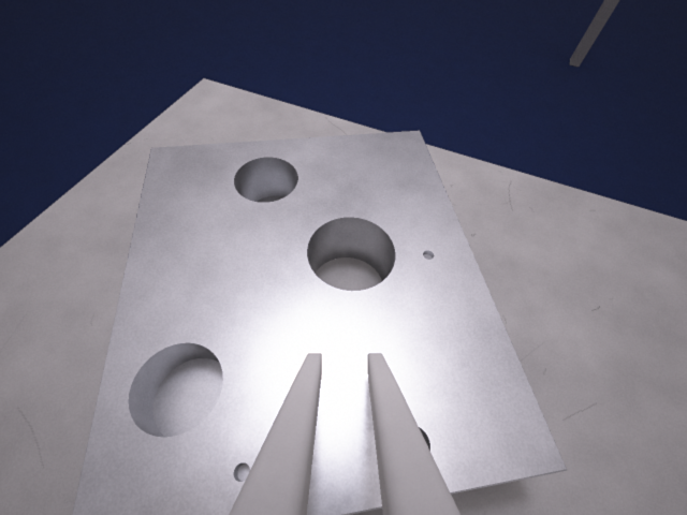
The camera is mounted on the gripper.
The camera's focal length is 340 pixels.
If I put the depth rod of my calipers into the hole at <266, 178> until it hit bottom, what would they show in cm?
3 cm
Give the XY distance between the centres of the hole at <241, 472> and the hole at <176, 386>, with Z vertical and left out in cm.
4 cm
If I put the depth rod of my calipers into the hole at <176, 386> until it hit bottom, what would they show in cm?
2 cm
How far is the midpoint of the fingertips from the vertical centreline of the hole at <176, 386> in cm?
6 cm
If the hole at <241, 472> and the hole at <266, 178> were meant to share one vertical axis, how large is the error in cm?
14 cm
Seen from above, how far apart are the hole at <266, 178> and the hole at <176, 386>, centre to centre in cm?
11 cm
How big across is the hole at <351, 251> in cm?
4 cm
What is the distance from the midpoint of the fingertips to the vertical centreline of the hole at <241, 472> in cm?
5 cm
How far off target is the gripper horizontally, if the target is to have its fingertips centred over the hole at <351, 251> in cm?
6 cm
